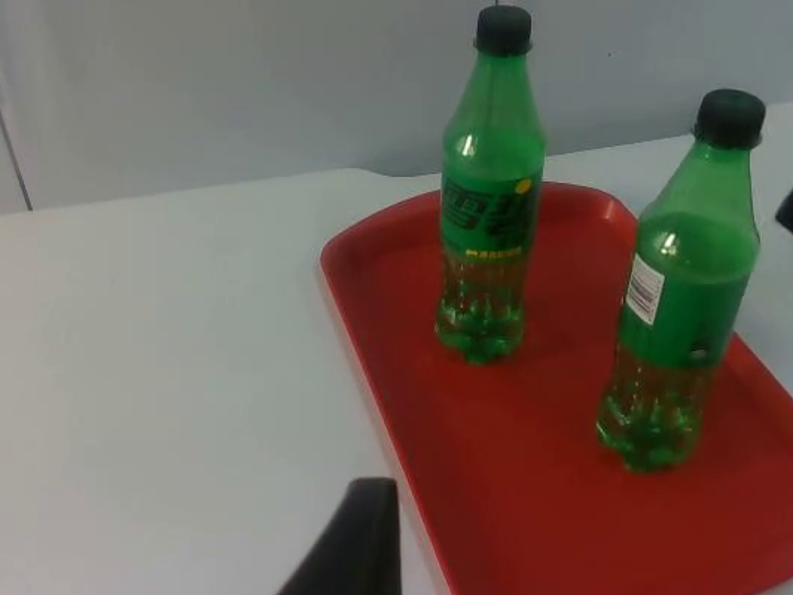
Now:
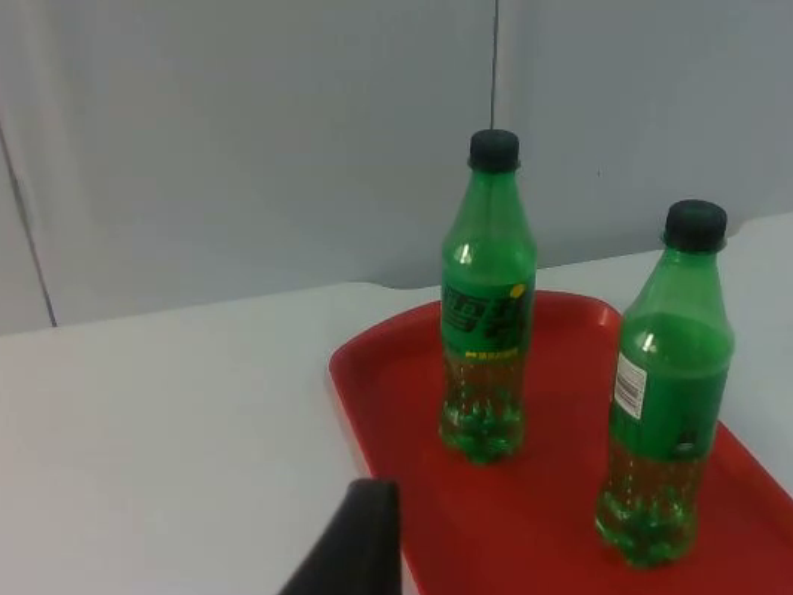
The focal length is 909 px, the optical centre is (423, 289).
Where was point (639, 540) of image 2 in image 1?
[639, 445]
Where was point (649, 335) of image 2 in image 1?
[669, 236]
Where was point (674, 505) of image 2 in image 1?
[678, 409]
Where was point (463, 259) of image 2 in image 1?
[466, 151]
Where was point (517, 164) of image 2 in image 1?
[528, 45]
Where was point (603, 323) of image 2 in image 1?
[608, 217]
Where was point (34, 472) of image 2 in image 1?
[12, 364]
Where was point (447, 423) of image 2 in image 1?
[443, 321]
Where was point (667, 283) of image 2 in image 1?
[693, 180]
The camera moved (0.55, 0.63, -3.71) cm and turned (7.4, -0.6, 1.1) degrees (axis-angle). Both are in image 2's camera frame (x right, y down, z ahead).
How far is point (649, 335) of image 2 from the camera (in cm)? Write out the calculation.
Match in image 1: (669, 236)
Lens distortion: small
Without the rotation = (669, 236) rotated by (-7.4, 0.6, -1.1) degrees = (679, 349)
Parallax in x = 679 − 649 = 30 px
Pixels from centre = 679 − 423 = 256 px
Depth = (focal length × move right − pixels from centre × move ahead) / parallax = (909 × 0.55 − 256 × (-3.71)) / 30 = (499.95 − (-949.76)) / 30 = 1449.71 / 30 = 48.3 cm
